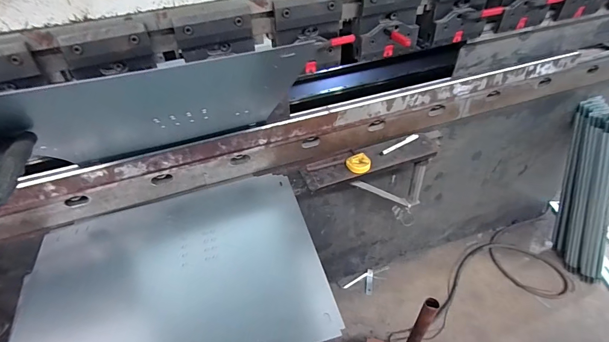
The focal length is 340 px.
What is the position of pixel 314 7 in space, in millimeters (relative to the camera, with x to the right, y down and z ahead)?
(19, -341, 703)

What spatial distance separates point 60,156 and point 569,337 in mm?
1836

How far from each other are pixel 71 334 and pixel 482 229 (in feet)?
5.60

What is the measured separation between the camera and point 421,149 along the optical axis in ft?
3.21

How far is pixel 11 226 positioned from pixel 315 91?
36.52 inches

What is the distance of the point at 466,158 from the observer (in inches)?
49.90

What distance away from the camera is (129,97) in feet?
2.38

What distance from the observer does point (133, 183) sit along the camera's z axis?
0.79 meters

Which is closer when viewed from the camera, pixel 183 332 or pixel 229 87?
pixel 229 87

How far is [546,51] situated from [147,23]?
3.834ft

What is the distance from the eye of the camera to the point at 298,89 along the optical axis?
1.18 m

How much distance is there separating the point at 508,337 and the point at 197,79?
1436mm

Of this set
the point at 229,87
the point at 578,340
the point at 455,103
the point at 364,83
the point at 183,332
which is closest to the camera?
the point at 229,87

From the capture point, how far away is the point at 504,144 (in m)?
1.28

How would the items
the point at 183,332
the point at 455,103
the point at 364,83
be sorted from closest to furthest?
the point at 183,332, the point at 455,103, the point at 364,83

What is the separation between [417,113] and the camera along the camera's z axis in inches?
39.82

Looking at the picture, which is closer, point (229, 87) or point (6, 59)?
point (6, 59)

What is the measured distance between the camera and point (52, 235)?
2.538 ft

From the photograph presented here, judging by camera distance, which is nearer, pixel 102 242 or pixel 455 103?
pixel 102 242

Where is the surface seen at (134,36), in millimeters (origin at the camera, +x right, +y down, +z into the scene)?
(-316, -250, 610)

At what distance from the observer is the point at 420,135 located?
105.9 cm

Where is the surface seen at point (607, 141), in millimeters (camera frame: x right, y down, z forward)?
(1088, -106, 1257)

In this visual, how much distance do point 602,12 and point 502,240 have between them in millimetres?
998
